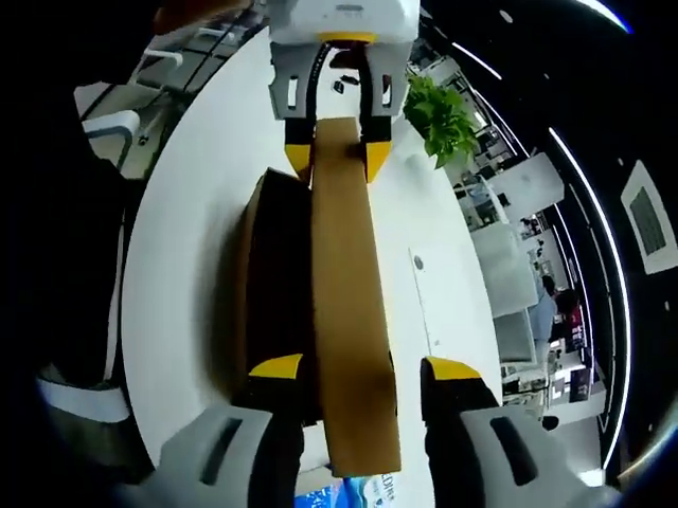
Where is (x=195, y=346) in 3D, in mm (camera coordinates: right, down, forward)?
(-191, 106, 202)

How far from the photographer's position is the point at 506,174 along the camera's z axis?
425.2 centimetres

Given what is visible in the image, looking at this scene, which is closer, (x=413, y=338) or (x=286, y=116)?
(x=286, y=116)

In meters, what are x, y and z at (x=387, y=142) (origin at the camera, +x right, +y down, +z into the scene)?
(0.027, -0.096, 0.166)

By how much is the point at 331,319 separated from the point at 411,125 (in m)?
0.718

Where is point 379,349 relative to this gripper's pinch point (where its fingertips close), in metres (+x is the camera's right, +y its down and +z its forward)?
(0.002, -0.007, -0.017)

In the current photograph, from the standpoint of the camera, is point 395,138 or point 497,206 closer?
point 395,138

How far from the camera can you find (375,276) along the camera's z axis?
5.06 inches

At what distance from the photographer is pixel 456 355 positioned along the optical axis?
1.823ft

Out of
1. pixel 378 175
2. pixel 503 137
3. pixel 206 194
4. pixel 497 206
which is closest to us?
pixel 206 194

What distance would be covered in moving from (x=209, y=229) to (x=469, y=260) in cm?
92.2

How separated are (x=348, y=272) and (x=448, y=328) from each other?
0.552 meters

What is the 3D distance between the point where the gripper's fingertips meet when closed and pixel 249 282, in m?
0.138

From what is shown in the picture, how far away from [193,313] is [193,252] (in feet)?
0.266

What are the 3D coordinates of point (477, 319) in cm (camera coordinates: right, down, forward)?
(46.5, 23.3, 73.7)

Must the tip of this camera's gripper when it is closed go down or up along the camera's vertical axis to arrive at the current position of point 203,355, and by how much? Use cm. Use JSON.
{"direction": "down", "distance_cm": 6.2}

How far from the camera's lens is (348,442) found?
0.283ft

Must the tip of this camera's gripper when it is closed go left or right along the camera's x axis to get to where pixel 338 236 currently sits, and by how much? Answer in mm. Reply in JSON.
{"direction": "left", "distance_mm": 21}

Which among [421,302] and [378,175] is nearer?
[421,302]

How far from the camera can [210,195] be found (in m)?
0.278

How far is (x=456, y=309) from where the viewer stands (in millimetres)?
636

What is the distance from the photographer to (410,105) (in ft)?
1.931

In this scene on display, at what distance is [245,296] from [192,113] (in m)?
0.396

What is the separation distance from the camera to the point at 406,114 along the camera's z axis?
0.615 metres

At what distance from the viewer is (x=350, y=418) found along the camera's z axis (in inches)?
3.72

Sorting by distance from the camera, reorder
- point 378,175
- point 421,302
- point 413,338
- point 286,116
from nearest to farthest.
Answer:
point 286,116 → point 413,338 → point 421,302 → point 378,175

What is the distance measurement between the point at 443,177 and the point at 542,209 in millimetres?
4869
